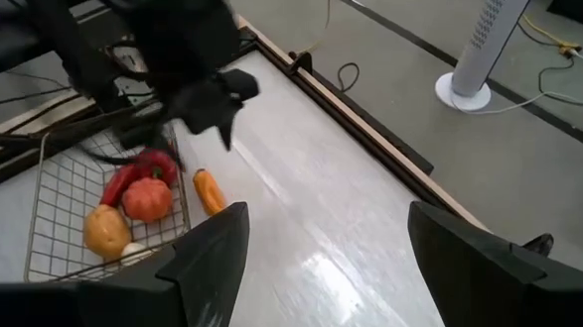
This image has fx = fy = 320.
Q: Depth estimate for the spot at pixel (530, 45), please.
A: Maybe 2.06 m.
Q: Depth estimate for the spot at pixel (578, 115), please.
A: Maybe 1.73 m.
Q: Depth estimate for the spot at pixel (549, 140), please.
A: Maybe 1.66 m.
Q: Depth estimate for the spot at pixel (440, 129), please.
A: Maybe 1.76 m.
